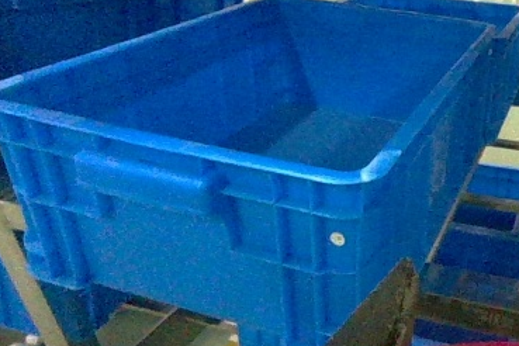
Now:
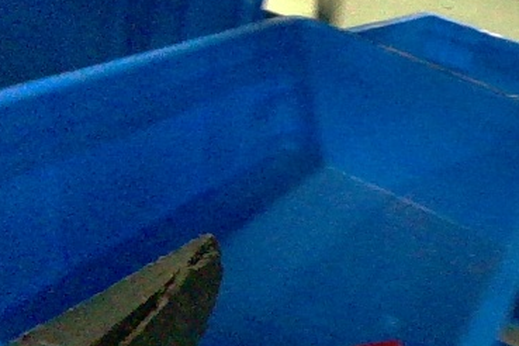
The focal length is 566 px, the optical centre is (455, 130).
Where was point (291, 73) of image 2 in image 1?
[278, 39]
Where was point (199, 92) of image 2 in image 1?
[214, 52]
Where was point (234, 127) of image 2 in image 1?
[243, 82]
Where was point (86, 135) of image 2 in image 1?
[149, 81]
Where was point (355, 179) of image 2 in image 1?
[343, 113]
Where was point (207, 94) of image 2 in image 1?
[220, 55]
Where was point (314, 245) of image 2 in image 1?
[320, 154]
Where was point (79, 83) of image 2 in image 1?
[140, 43]
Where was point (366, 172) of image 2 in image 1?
[350, 106]
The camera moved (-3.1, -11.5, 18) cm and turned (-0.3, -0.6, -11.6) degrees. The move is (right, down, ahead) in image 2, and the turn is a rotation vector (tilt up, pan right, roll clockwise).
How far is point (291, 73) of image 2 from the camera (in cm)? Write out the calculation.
In image 1: (278, 39)
Lens distortion: small
Corrected for the turn = (278, 39) rotated by (0.3, 0.6, 11.6) degrees = (306, 3)
Parallax in y = 3 - 73 = -70 px
Pixels from centre = 3 - 130 = -127 px
Depth = (focal length * move down - pixels from centre * move ahead) / parallax = (566 * (-11.5) - (-127) * 18) / (-70) = (-6509 - (-2286)) / (-70) = -4223 / (-70) = 60.3 cm
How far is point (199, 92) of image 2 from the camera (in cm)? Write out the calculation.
In image 1: (214, 52)
Lens distortion: small
Corrected for the turn = (214, 52) rotated by (0.3, 0.6, 11.6) degrees = (242, 3)
Parallax in y = 3 - 92 = -89 px
Pixels from centre = 3 - 130 = -127 px
Depth = (focal length * move down - pixels from centre * move ahead) / parallax = (566 * (-11.5) - (-127) * 18) / (-89) = (-6509 - (-2286)) / (-89) = -4223 / (-89) = 47.4 cm
